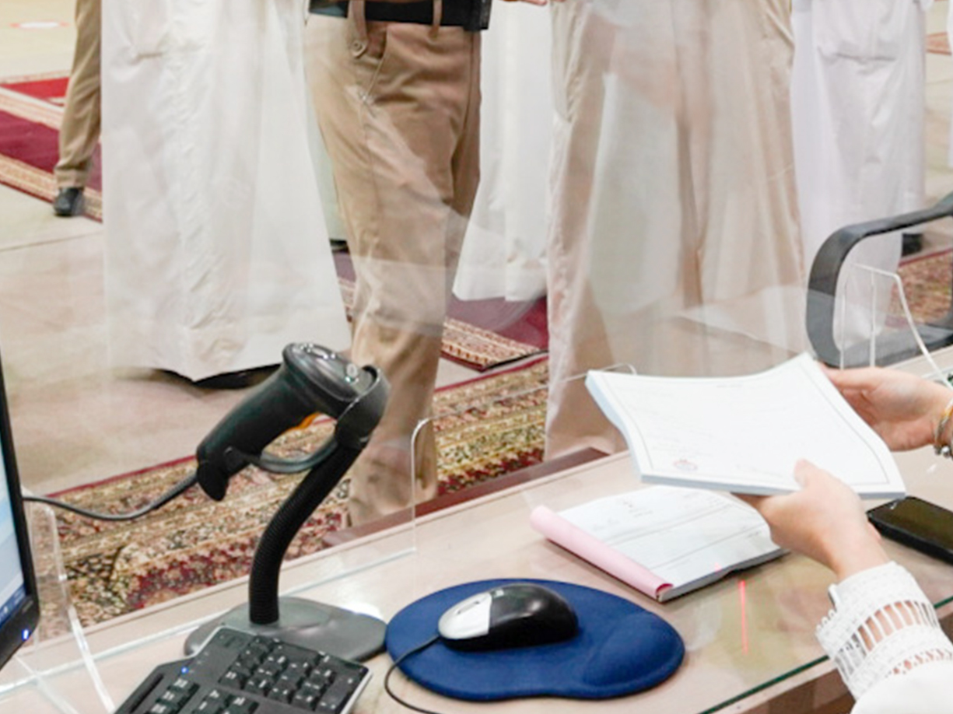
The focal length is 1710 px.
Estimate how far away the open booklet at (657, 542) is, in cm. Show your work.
Opposite edges: (531, 512), (782, 553)
Physical span ≈ 26.0 cm
Span in the image = √((782 - 531)² + (553 - 512)²) = 254 px
Depth = focal length × physical span / span in the image = 1710 × 26.0 / 254 = 175.0 cm
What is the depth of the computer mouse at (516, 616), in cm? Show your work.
Opposite edges: (437, 624), (574, 610)
Physical span ≈ 12.3 cm
Span in the image = √((574 - 437)² + (624 - 610)²) = 138 px
Depth = focal length × physical span / span in the image = 1710 × 12.3 / 138 = 152.4 cm
